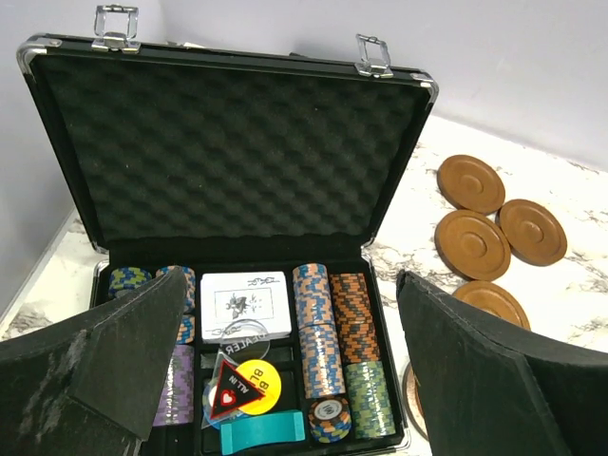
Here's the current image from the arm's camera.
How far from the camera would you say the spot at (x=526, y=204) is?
57.1 centimeters from the camera.
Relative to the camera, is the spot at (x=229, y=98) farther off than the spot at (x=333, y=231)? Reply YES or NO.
NO
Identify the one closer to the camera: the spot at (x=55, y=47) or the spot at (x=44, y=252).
The spot at (x=55, y=47) is closer to the camera.
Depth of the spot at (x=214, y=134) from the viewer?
That's 30.8 centimeters.
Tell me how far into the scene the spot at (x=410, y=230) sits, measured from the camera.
The depth is 51.7 centimeters.
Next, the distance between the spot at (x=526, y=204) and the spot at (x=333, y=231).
Around 34.1 centimeters.
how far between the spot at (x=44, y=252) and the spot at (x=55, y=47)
That's roughly 26.6 centimeters.
